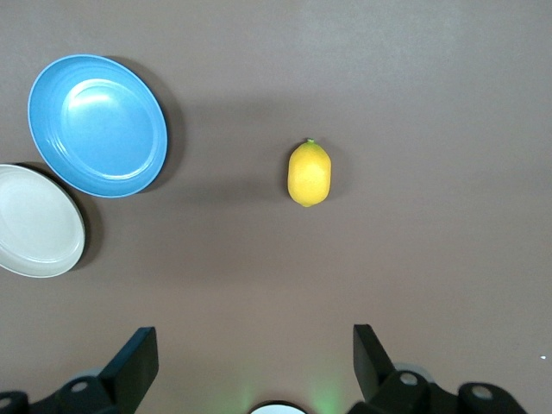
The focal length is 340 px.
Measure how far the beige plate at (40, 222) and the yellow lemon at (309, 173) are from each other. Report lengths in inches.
Around 17.6 inches, point to point.
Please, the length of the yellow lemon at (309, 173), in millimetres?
I'd say 91 millimetres.
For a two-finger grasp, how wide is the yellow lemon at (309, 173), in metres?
Approximately 0.058 metres.
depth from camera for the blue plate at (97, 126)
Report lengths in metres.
Close to 0.480 metres.
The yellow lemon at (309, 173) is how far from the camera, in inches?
Somewhere near 17.0 inches.
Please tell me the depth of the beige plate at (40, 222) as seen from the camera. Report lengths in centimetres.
54.0 centimetres, roughly.
